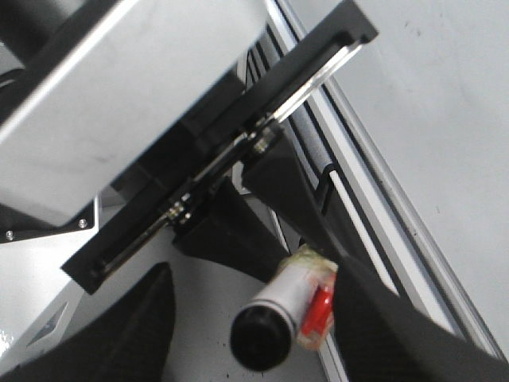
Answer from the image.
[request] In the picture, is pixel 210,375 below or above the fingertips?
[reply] below
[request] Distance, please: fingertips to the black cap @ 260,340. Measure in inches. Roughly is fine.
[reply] 1 in
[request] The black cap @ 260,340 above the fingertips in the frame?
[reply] no
